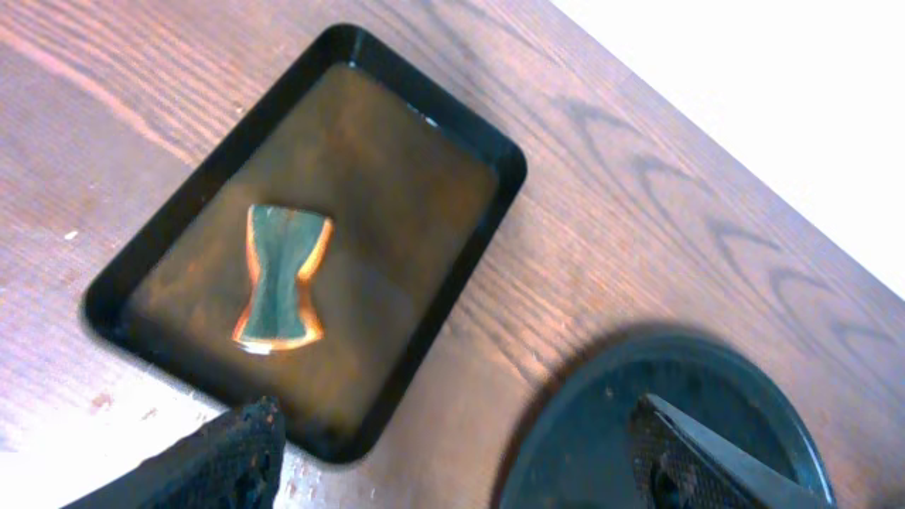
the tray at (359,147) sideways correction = 7.6 cm to the left
